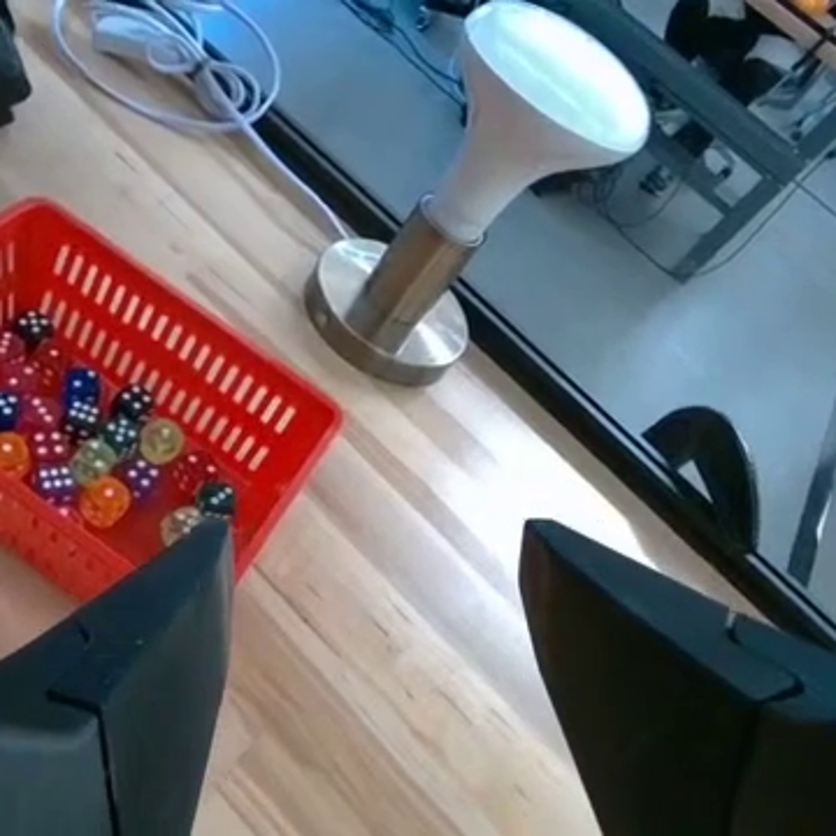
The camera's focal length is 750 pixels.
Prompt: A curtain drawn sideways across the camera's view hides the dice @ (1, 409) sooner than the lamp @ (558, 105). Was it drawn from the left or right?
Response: left

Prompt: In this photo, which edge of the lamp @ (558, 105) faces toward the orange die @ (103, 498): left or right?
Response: left

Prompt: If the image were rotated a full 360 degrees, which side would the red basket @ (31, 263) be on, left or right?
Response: left

